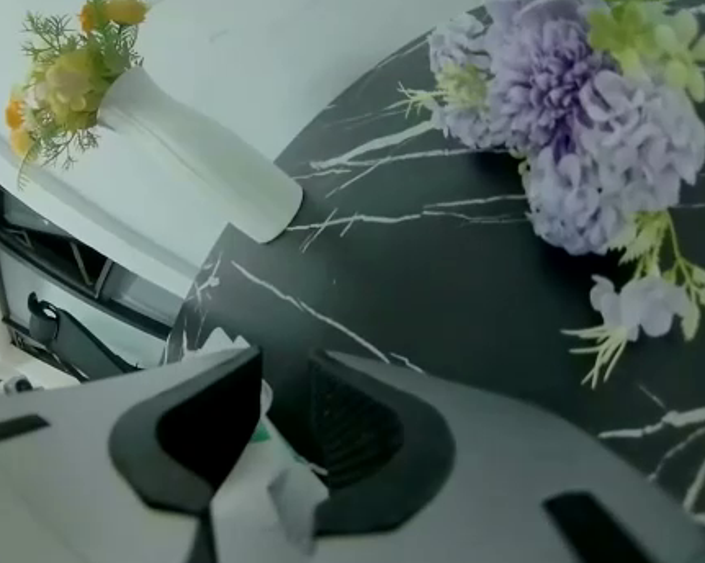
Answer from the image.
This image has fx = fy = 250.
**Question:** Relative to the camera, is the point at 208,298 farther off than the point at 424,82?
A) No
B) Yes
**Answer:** B)

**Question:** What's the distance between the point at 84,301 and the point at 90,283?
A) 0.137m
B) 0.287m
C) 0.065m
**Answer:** A)

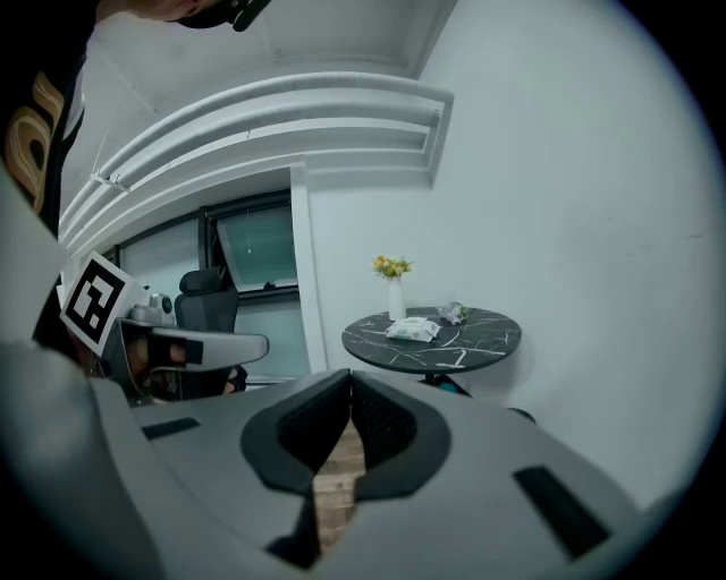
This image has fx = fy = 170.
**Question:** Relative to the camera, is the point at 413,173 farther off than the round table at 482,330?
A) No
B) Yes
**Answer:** B)

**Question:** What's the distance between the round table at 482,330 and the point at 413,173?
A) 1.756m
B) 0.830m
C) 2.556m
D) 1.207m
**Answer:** D)

